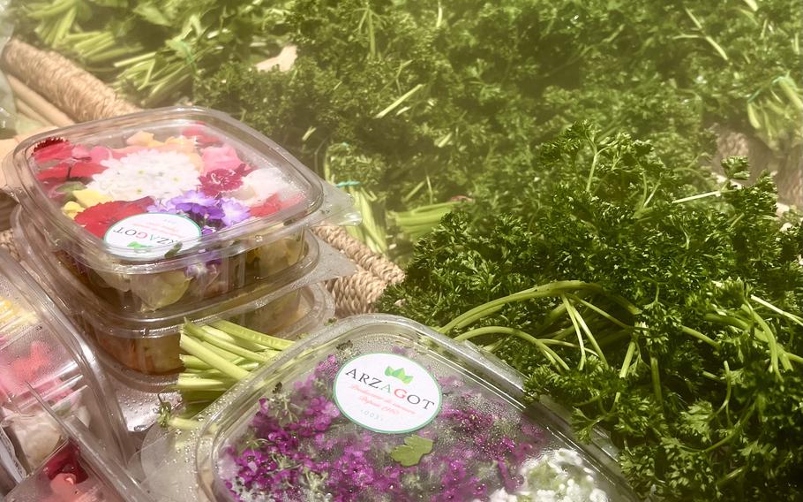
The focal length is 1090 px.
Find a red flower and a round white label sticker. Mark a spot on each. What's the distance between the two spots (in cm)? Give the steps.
Red flower: at (109, 214), depth ≈ 44.3 cm
Round white label sticker: at (386, 393), depth ≈ 39.6 cm
Difference in the image plane ≈ 13.1 cm
Depth difference = 44.3 - 39.6 = 4.7 cm
Straight-line distance = √(difference in the image plane² + depth difference²) = √(13.1² + 4.7²) = 13.9 cm
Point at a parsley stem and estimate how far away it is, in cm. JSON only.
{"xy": [513, 298], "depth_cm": 41.0}
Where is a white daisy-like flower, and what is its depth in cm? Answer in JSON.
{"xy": [146, 176], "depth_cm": 46.9}
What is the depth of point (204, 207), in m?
0.450
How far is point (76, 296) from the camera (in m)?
0.452
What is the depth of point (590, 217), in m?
0.406
